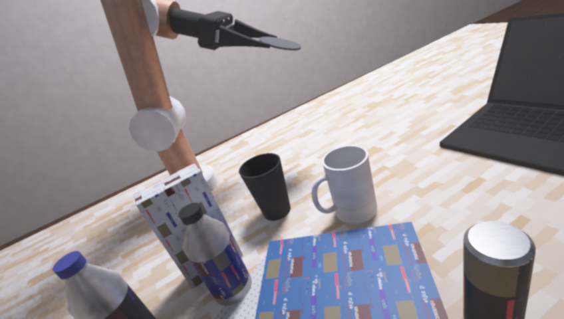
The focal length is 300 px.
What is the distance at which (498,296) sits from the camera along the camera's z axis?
274 millimetres

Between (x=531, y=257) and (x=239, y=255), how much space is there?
34.4 cm

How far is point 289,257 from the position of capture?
0.469m

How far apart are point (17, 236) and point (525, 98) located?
2985 millimetres

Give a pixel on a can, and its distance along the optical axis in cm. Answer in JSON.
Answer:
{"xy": [497, 271], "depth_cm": 25.9}

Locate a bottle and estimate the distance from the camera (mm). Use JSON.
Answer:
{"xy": [98, 291], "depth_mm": 354}

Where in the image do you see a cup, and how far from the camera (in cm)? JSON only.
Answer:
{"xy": [267, 185], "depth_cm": 53.9}

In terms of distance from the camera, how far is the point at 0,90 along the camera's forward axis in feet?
6.263

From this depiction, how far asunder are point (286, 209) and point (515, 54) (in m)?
0.602

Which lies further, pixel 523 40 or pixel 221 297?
pixel 523 40

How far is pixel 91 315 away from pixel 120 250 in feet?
1.089

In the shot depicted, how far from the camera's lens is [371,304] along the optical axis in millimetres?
369

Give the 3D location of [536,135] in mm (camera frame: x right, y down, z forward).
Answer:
(469, -44, 562)

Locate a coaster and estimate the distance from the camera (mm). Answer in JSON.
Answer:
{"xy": [281, 43], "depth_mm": 619}

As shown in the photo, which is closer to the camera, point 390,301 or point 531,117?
point 390,301

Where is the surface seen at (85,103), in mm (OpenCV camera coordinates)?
(-1372, -392, 2126)

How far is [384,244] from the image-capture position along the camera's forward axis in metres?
0.438

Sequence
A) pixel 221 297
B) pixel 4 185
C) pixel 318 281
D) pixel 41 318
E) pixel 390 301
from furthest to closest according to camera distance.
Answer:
pixel 4 185 → pixel 41 318 → pixel 221 297 → pixel 318 281 → pixel 390 301

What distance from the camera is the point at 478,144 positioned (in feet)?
1.938

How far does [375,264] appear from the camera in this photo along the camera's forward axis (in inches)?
16.31

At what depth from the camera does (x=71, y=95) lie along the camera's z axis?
6.811 feet
